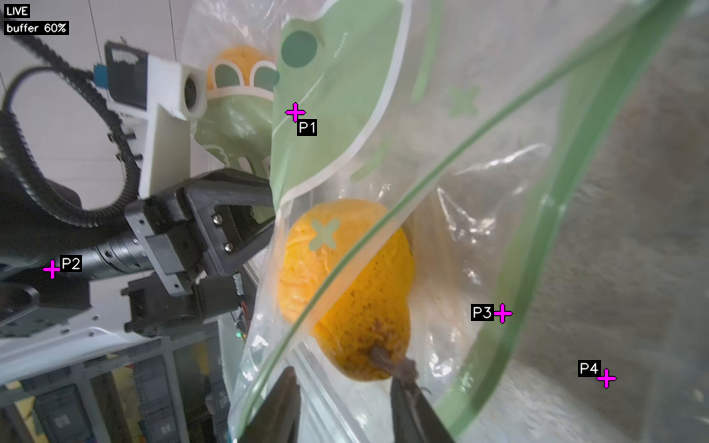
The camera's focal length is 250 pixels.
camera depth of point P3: 101mm.
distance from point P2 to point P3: 297mm.
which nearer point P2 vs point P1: Point P1.
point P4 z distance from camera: 79mm.
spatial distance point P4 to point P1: 160mm.
